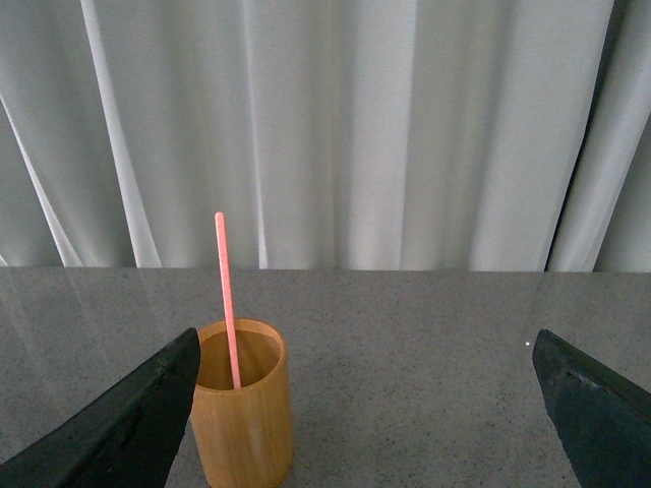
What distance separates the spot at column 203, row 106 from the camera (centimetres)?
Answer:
About 55.7 centimetres.
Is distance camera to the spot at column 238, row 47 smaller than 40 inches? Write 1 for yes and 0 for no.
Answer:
1
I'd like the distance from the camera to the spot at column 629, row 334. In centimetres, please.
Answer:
About 51.4 centimetres.
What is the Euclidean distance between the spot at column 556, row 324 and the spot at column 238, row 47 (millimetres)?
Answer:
About 550 millimetres.
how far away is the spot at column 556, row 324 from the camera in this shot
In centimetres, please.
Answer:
About 53.2 centimetres.
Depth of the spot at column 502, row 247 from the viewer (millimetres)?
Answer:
About 629 millimetres.
